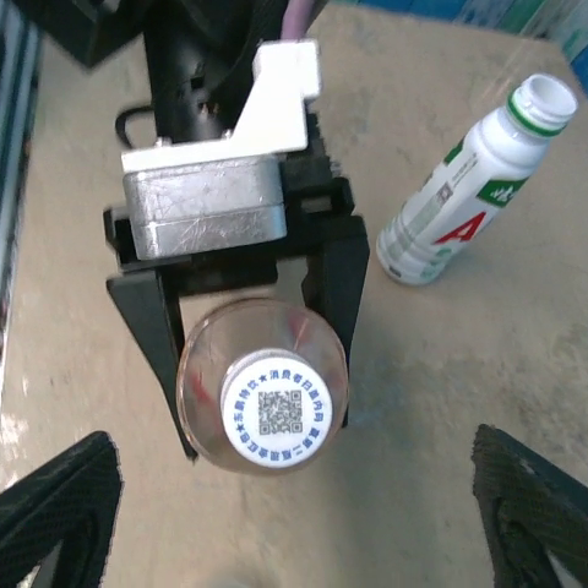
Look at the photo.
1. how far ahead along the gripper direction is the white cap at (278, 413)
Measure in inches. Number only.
1.1
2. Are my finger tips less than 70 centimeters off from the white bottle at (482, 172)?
yes
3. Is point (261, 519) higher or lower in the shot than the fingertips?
lower
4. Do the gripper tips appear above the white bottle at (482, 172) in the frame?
no
